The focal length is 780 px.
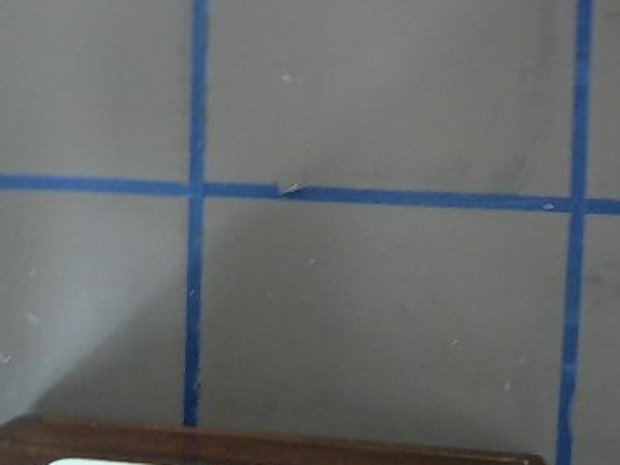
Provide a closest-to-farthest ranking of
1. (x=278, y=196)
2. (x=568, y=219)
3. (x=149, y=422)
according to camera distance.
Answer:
(x=568, y=219) → (x=278, y=196) → (x=149, y=422)

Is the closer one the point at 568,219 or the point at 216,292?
the point at 568,219

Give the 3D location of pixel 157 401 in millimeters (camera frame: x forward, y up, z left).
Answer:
(537, -112, 100)

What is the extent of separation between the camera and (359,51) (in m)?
0.49

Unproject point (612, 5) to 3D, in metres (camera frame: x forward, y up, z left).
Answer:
(0.454, 0.138, -0.184)

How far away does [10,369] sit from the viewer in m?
0.55

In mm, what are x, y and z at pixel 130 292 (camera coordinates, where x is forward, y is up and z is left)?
(532, -39, 117)

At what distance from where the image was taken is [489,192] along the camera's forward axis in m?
0.48

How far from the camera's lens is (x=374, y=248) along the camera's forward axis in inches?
19.64

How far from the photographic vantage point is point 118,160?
52.3cm

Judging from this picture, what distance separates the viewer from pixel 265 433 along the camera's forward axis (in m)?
0.52

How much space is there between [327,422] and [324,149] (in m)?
0.18

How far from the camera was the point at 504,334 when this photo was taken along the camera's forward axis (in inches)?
19.25

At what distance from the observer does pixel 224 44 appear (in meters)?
0.50

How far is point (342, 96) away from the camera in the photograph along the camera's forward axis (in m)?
0.49

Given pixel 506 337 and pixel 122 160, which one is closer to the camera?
pixel 506 337

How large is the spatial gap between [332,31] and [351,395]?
234 mm

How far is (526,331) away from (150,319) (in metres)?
0.24

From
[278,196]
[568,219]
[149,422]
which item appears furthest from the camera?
[149,422]

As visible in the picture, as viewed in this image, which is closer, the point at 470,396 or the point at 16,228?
the point at 470,396

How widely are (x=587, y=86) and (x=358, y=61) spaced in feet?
0.47

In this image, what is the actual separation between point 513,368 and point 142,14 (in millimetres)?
329

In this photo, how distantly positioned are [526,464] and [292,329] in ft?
0.56
